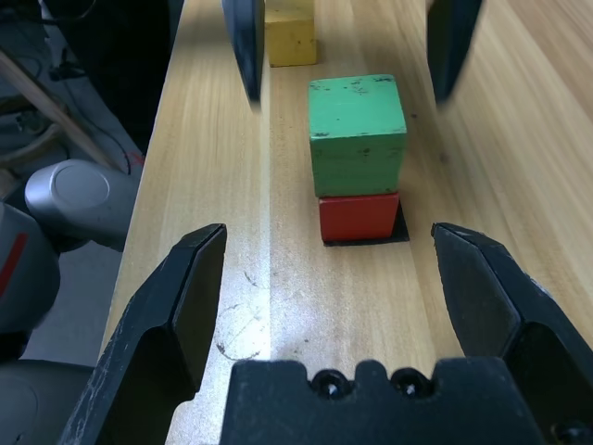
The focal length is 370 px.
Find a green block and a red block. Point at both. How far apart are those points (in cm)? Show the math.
Green block: at (357, 122), depth: about 15.1 cm
Red block: at (350, 218), depth: about 19.2 cm
Gap across the image: about 3.9 cm
Depth gap = 19.2 - 15.1 = 4.1 cm
Straight-line distance = sqrt(gap across the image^2 + depth gap^2) = sqrt(3.9^2 + 4.1^2) = 5.7 cm
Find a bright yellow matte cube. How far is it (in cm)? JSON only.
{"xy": [291, 42], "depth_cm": 28.8}
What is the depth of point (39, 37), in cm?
188.2
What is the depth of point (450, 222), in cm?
21.1
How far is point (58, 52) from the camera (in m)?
1.684
